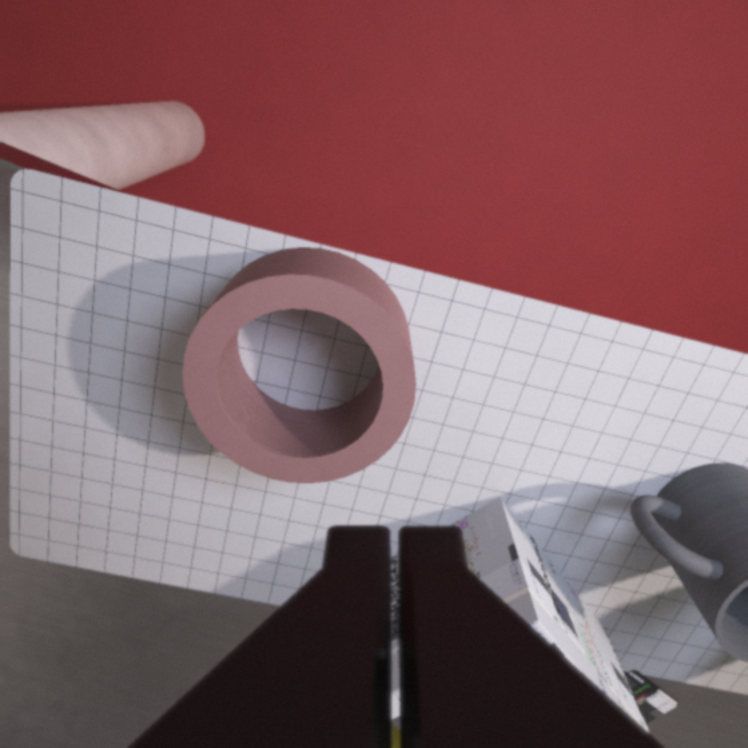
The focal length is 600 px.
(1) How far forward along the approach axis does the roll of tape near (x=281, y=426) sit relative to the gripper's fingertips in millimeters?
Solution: 205 mm
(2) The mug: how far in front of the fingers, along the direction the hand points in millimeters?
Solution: 188 mm
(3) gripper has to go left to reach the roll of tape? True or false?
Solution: true
